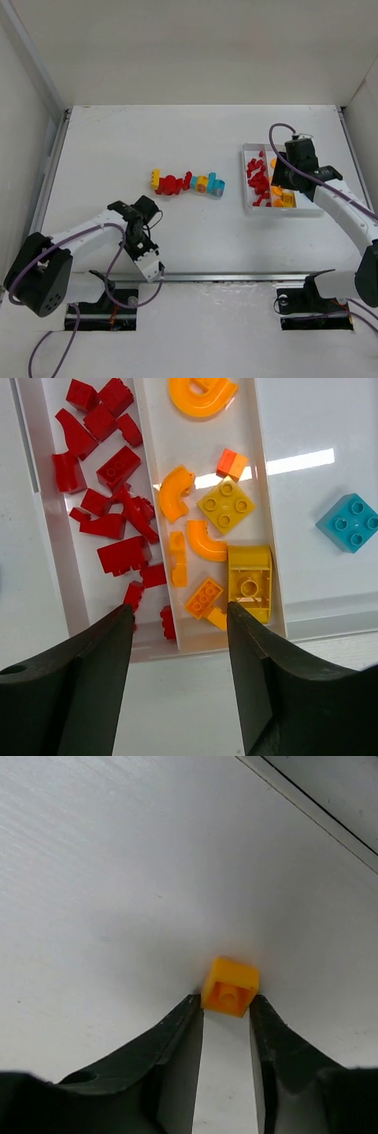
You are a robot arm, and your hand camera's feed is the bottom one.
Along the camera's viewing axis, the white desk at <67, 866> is 0.113 m out.
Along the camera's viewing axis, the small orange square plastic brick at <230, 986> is 0.135 m out.
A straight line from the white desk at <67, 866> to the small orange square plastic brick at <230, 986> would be 0.063 m long.
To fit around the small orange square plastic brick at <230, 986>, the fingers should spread 0.018 m.
